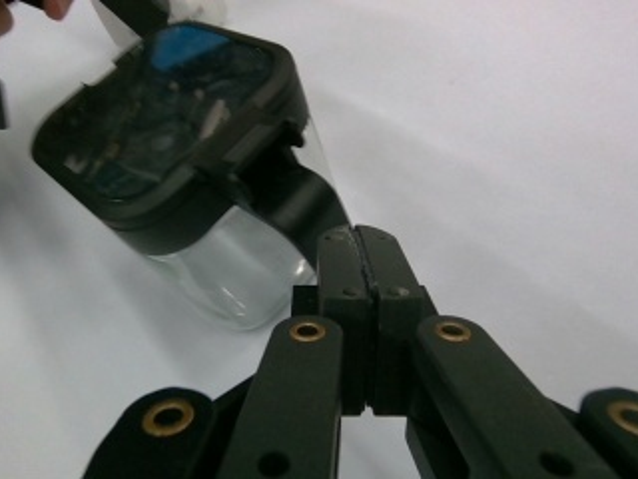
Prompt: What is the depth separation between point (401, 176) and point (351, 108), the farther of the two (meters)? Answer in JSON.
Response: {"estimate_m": 0.033}

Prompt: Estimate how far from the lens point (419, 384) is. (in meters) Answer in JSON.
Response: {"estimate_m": 0.072}

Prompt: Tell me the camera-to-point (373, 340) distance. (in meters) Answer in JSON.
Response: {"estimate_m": 0.078}

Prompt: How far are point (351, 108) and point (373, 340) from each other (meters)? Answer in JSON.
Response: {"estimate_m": 0.184}

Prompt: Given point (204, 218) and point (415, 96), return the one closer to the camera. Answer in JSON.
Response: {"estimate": "point (204, 218)"}

